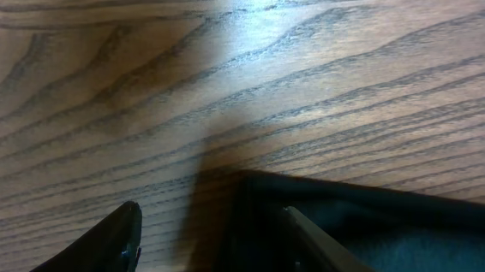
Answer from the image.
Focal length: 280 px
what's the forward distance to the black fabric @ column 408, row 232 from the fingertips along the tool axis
26 mm
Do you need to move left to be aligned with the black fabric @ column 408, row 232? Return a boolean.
false
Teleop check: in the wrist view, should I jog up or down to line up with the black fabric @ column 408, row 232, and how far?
37 mm down
